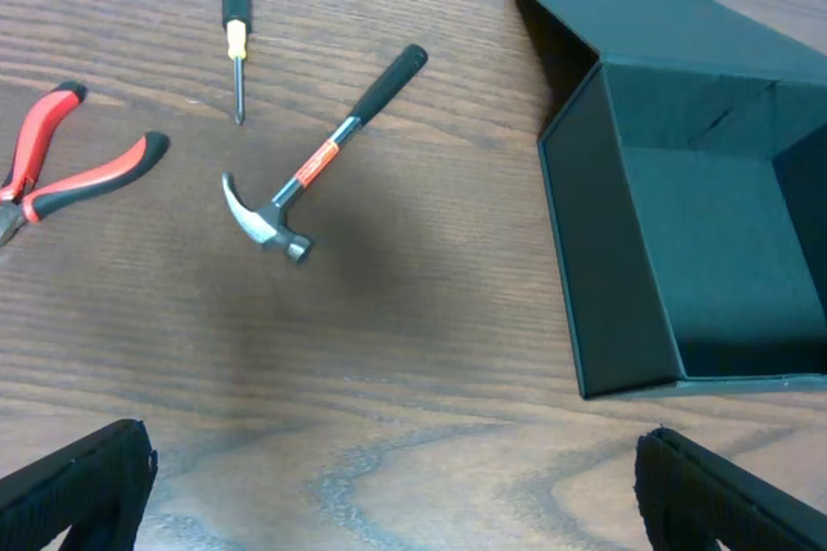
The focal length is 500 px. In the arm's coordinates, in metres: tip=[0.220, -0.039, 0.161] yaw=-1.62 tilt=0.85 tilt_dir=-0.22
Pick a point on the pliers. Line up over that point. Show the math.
Pliers: pixel (23, 204)
Going straight down, the gripper lands at: (327, 462)
Gap right in the picture ≈ -0.167 m
Gap up in the picture ≈ 0.124 m
Picture right, in the arm's axes = (cos(yaw), sin(yaw)) = (cos(-1.62), sin(-1.62)) = (-0.049, -0.999)
Picture up, in the arm's axes = (-sin(yaw), cos(yaw)) = (0.999, -0.049)
Move = gap right * picture right + gap up * picture up = -0.167 * (-0.049, -0.999) + 0.124 * (0.999, -0.049) = (0.132, 0.161) m
Goal = tip + move = (0.220, -0.039) + (0.132, 0.161) = (0.352, 0.122) m
Length of the move = sqrt(0.132^2 + 0.161^2) = 0.208 m
Already lined up (within 0.02 m)? 0.208 >= 0.02, so no
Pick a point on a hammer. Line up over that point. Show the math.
Hammer: pixel (262, 222)
Going straight down, the gripper lands at: (327, 462)
Gap right in the picture ≈ -0.044 m
Gap up in the picture ≈ 0.125 m
Picture right, in the arm's axes = (cos(yaw), sin(yaw)) = (cos(-1.62), sin(-1.62)) = (-0.049, -0.999)
Picture up, in the arm's axes = (-sin(yaw), cos(yaw)) = (0.999, -0.049)
Move = gap right * picture right + gap up * picture up = -0.044 * (-0.049, -0.999) + 0.125 * (0.999, -0.049) = (0.127, 0.038) m
Goal = tip + move = (0.220, -0.039) + (0.127, 0.038) = (0.347, -0.001) m
Length of the move = sqrt(0.127^2 + 0.038^2) = 0.133 m
Already lined up (within 0.02 m)? 0.133 >= 0.02, so no
